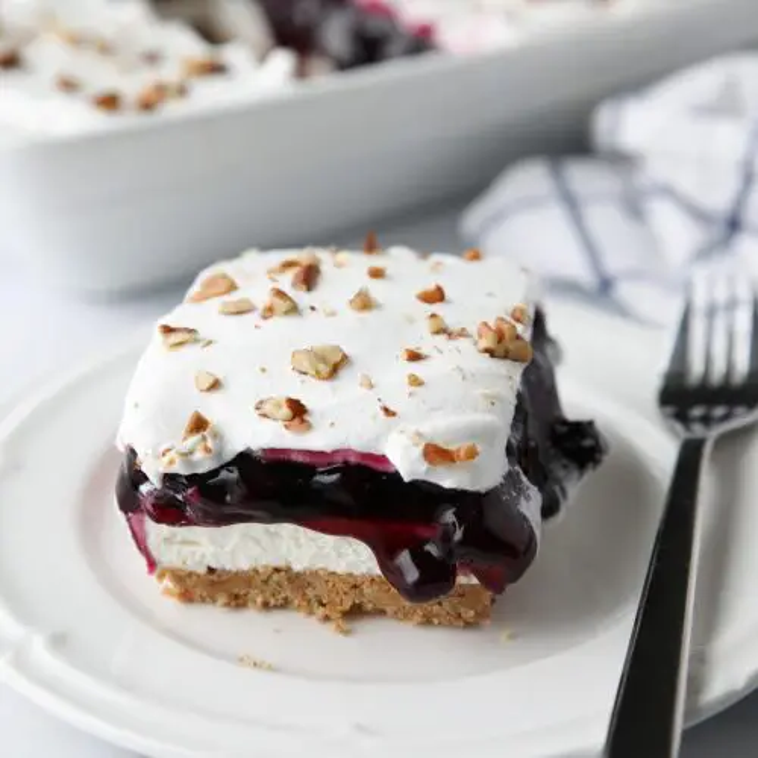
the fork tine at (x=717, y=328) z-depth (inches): 18.6
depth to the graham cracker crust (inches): 15.6
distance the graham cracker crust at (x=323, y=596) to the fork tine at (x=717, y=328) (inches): 5.2
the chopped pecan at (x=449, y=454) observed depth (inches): 14.6
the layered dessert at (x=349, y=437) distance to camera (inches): 14.7
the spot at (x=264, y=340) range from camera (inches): 15.8
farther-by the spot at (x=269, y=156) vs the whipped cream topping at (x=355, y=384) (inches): 6.4
